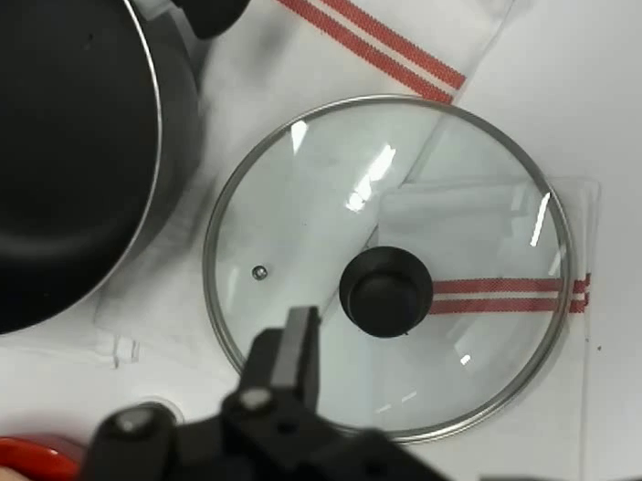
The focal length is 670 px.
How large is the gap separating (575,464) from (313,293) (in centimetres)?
23.4

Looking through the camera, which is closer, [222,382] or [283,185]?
[283,185]

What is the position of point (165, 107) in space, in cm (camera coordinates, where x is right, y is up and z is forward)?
(-7.7, 6.6, 34.3)

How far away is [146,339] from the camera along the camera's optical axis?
48.4 cm

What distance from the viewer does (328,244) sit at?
457 mm

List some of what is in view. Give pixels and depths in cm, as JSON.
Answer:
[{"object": "lid", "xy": [386, 291], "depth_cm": 40.3}]

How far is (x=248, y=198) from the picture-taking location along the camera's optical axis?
0.453 meters

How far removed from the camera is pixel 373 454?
0.093 metres

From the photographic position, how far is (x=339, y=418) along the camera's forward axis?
0.491 metres

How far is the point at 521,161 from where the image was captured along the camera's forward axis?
0.429 m

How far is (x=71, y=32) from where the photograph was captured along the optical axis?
0.446m

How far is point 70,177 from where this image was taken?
46.5 centimetres

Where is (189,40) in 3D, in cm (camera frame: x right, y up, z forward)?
(-8.3, 12.7, 43.8)

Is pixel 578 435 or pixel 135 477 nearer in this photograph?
pixel 135 477

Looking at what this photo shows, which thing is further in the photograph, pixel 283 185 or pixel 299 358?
pixel 283 185

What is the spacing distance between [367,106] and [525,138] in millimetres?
105

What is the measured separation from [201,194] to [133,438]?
361 millimetres

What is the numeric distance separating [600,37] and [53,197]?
37.3 centimetres
